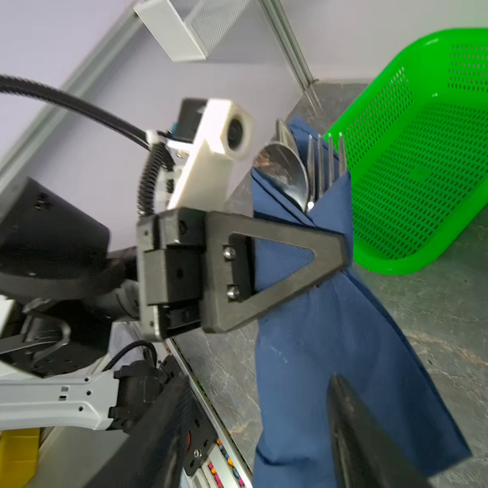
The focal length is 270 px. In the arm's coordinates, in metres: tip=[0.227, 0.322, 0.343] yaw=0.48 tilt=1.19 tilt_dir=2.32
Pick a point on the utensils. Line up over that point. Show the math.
Utensils: at (301, 169)
Where the gripper would land: (408, 433)
Gap right in the image ≈ 0.025 m (as if seen from straight overhead; perspective puts the point's pixel left of the landing spot)
Gap up in the image ≈ 0.098 m
Image right, in the arm's axes = (cos(yaw), sin(yaw)) = (cos(0.48), sin(0.48)) = (0.887, 0.462)
Image up, in the arm's axes = (-sin(yaw), cos(yaw)) = (-0.462, 0.887)
Move = gap right × image right + gap up × image up = 0.025 × (0.887, 0.462) + 0.098 × (-0.462, 0.887) = (-0.023, 0.098) m
Target = tip + move = (0.227, 0.322) + (-0.023, 0.098) = (0.204, 0.420) m
Distance to move = √((-0.023)² + 0.098²) = 0.101 m
Lined up before the move (within 0.02 m)? 0.101 ≥ 0.02, so no
